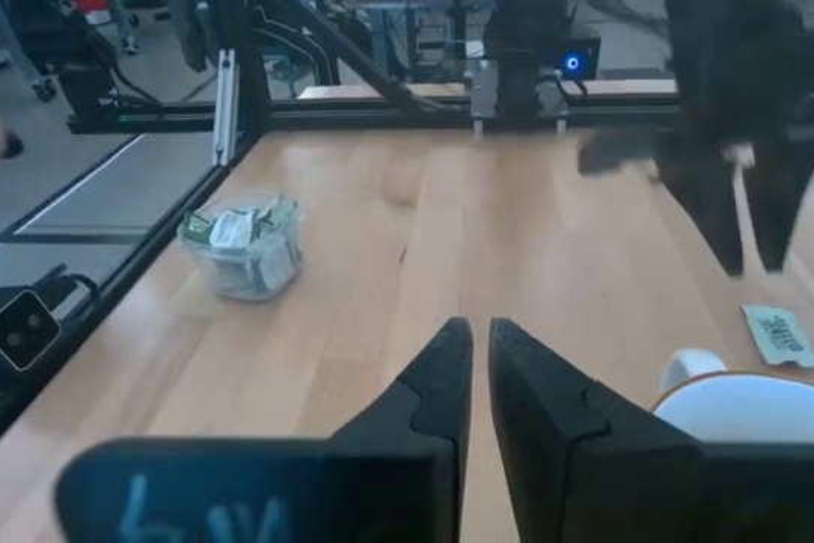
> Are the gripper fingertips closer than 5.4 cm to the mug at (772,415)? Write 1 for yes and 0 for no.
0
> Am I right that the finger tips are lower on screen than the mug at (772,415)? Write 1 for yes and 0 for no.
0
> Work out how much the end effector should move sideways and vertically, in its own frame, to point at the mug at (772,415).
right by 10.6 cm and down by 4.9 cm
